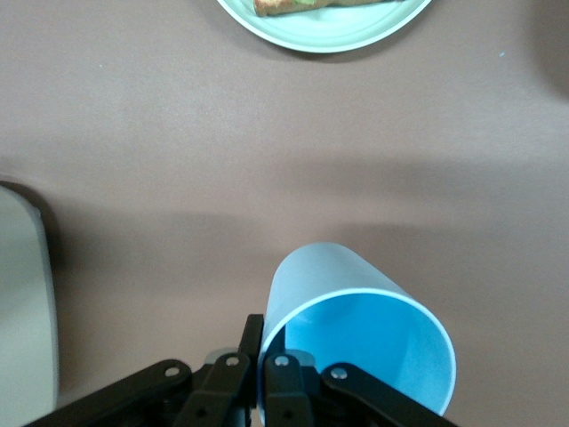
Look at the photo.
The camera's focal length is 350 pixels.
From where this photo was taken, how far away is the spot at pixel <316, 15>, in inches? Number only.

10.4

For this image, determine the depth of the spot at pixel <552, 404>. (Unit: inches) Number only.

13.3

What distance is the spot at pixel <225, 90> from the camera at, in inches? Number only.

11.2

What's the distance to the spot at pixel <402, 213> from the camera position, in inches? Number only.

11.9

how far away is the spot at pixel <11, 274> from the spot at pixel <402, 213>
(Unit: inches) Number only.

12.6

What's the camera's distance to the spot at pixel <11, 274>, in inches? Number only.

10.4

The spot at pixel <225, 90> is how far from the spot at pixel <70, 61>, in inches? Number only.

5.1

